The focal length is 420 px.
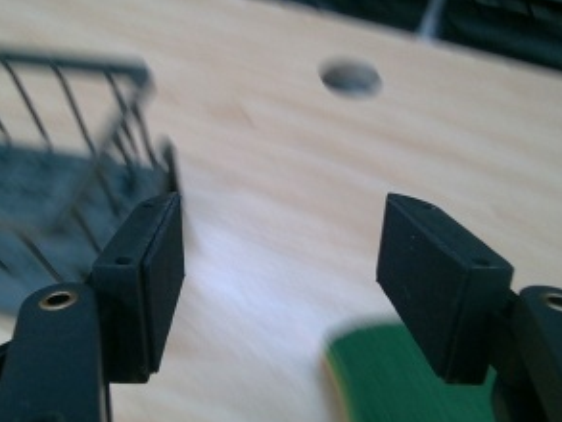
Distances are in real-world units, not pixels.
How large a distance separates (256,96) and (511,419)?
0.297 meters

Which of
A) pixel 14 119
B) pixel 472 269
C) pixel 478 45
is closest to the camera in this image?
pixel 472 269

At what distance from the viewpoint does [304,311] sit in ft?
0.730

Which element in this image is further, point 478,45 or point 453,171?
point 478,45

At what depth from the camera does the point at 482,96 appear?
343 mm

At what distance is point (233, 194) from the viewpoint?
0.883 feet

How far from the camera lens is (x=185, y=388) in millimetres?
195

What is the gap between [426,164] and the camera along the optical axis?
0.968 feet

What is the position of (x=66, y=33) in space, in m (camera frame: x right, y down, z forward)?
(-0.206, -0.170, 0.382)

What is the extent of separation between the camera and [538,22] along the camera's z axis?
4.868ft

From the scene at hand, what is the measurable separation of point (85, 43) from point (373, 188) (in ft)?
0.968

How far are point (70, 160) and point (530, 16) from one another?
5.639ft

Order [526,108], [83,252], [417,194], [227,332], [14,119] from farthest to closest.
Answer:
[526,108], [14,119], [417,194], [227,332], [83,252]

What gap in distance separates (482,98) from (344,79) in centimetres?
11.0

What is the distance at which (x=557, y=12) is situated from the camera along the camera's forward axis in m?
1.452

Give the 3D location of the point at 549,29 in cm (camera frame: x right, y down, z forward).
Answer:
(90.5, -61.5, 147.8)

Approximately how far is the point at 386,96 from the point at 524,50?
1436 mm

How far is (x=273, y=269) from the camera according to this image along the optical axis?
23.7 cm

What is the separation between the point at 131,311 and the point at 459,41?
1.727 meters

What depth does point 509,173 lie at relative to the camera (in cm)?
29.3

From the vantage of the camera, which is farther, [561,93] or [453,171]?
[561,93]

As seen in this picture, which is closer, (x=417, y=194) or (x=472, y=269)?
(x=472, y=269)

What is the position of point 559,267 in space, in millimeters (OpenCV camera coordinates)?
(158, 32, 249)
